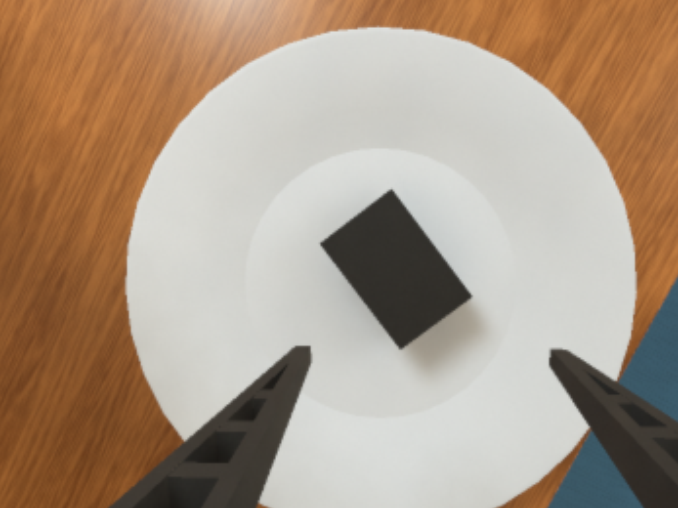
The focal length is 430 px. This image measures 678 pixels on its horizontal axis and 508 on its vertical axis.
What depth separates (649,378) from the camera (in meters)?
0.91

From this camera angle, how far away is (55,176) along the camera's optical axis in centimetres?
27.1

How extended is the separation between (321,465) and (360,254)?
0.12 meters

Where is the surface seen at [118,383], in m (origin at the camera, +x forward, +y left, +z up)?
(0.273, 0.131, -0.078)

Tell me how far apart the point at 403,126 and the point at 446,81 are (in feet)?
0.10

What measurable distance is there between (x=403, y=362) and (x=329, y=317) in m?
0.05

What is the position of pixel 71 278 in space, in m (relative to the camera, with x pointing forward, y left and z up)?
(0.273, 0.156, -0.014)

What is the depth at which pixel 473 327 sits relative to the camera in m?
0.24

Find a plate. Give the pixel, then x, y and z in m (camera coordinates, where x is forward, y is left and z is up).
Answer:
(276, 288), at (0.252, 0.035, -0.020)

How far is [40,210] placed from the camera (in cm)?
27.3

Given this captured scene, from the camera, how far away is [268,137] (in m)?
0.24

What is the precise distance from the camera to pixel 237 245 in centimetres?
25.2

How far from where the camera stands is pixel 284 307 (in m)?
0.25

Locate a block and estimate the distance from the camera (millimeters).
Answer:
[395, 268], 213 millimeters

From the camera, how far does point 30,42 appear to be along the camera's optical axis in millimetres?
268
